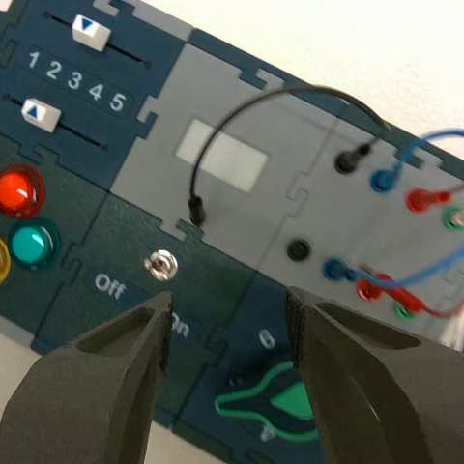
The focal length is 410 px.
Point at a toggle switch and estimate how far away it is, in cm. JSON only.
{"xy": [159, 266], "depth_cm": 24.4}
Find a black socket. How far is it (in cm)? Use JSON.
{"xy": [349, 160], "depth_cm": 23.2}
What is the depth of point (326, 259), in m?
0.237
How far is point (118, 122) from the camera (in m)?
0.247
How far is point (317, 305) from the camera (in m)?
0.120
